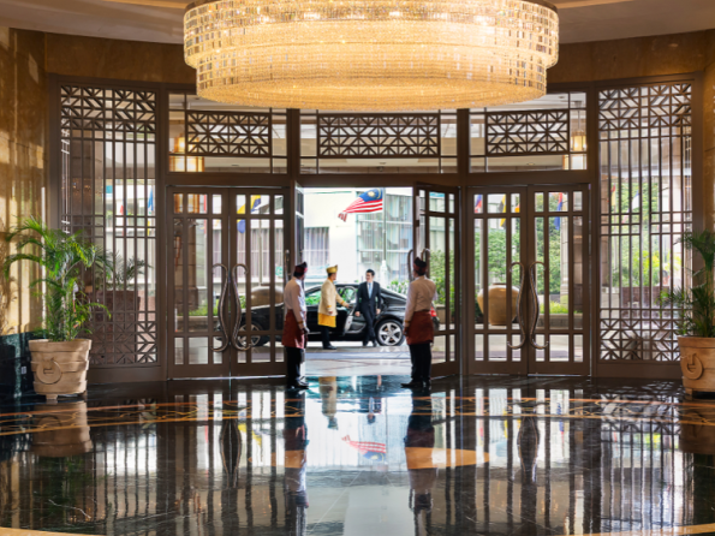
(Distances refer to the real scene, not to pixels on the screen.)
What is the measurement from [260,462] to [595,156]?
6.62 meters

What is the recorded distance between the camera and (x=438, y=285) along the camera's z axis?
38.9ft

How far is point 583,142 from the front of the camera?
1160 centimetres

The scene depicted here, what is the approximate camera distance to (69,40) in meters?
11.3

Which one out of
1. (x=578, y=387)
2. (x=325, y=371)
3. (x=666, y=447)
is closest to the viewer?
(x=666, y=447)

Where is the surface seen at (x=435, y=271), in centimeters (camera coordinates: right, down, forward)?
(94, 4, 1190)

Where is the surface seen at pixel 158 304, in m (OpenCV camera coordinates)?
(-2.29, 0.42, 11.54)

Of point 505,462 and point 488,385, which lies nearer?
point 505,462

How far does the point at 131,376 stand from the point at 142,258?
1349mm

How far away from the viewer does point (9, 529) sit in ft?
15.9

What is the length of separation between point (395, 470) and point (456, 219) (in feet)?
20.6

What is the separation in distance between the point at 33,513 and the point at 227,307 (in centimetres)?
654

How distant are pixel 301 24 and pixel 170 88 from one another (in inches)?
213

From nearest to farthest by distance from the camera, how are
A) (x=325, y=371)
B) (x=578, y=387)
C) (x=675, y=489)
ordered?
(x=675, y=489), (x=578, y=387), (x=325, y=371)

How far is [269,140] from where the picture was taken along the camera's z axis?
1175 cm

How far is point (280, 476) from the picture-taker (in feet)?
19.6

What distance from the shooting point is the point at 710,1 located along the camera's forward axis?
9.28m

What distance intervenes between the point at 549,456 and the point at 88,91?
7.27 metres

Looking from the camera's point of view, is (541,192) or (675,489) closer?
(675,489)

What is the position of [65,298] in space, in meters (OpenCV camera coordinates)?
(-3.03, 0.32, 10.50)

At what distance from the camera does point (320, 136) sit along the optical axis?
1179 cm

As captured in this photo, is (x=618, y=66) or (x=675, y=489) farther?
(x=618, y=66)

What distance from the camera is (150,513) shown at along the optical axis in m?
5.10
